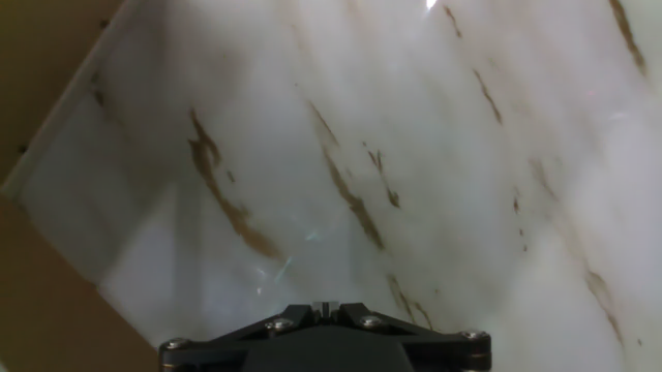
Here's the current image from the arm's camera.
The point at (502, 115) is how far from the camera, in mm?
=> 295
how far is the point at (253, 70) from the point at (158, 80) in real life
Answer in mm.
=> 64
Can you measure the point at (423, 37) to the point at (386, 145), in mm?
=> 73
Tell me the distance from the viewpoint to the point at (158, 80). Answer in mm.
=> 311
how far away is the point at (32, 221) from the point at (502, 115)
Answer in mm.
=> 316
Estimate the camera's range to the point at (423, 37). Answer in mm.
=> 299
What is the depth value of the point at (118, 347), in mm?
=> 276
